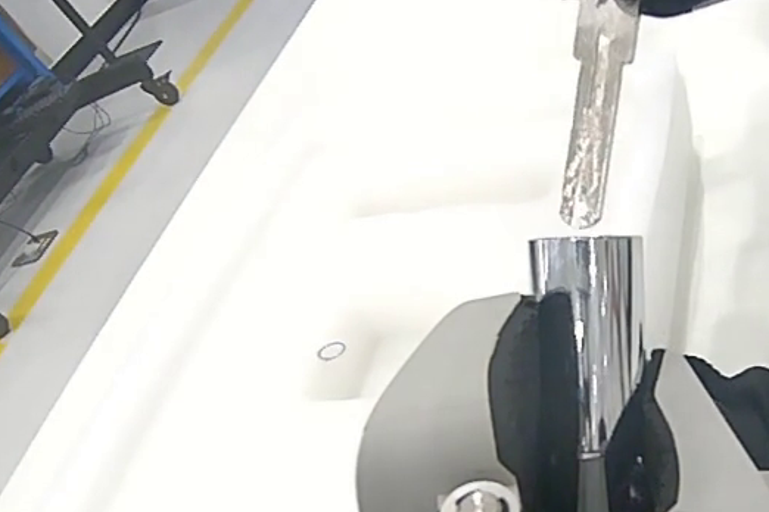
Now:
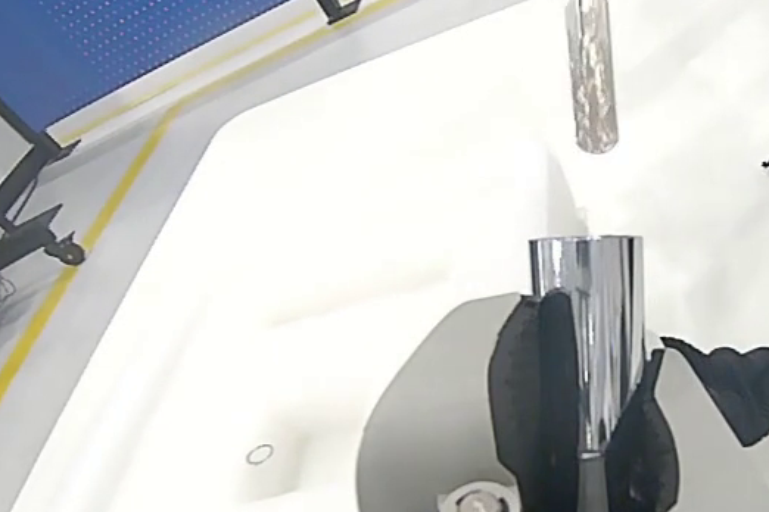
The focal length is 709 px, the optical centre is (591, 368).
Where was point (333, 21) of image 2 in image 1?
out of view
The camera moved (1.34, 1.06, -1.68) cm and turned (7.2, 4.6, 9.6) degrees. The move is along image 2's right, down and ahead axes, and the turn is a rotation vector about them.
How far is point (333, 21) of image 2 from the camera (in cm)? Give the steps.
Match in image 1: out of view, so can't triangulate
Depth ~ 299.0 cm
